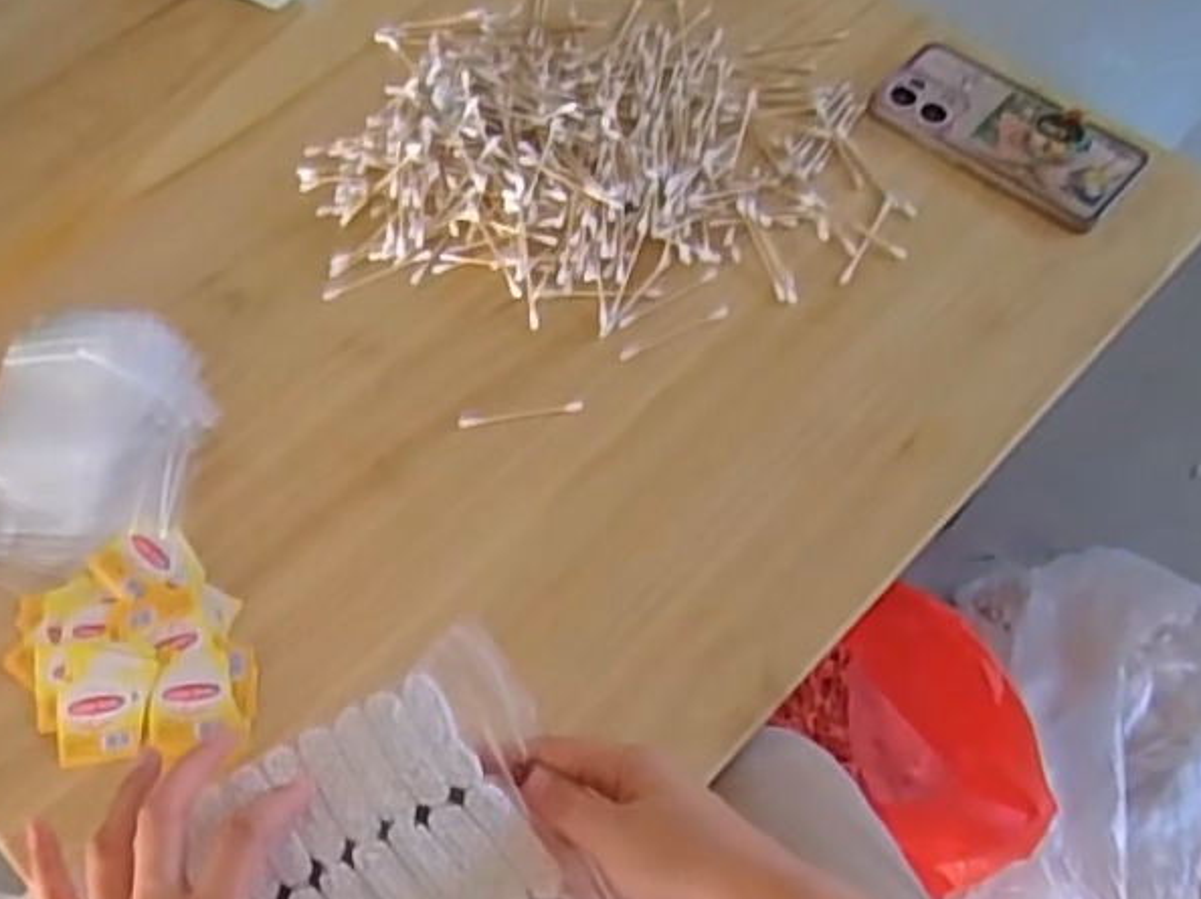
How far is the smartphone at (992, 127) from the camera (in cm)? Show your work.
Edge pixels: (895, 69), (1119, 196)
Physical size across the line of sight ~ 16.3 cm
Apparent size = sqrt((1119 - 895)**2 + (196 - 69)**2) = 257 px
Focal length ~ 1160 px
Distance from the camera = focal length * physical size / apparent size = 1160 * 16.3 / 257 = 73.6 cm
